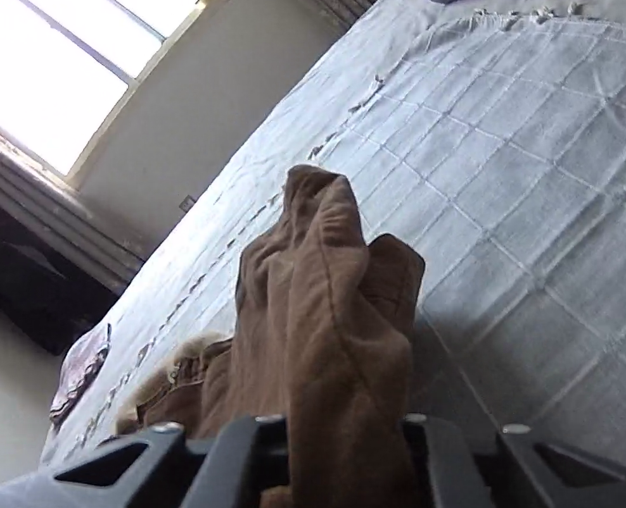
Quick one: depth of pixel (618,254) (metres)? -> Around 0.22 metres.
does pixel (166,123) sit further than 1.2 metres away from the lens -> Yes
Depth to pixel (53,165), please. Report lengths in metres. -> Estimated at 2.32 metres.
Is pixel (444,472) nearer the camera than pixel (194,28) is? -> Yes
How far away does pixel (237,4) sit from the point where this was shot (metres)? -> The depth is 2.11 metres.
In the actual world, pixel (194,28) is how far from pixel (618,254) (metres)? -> approx 2.36 metres
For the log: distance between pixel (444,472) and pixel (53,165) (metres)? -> 2.75 metres or so.
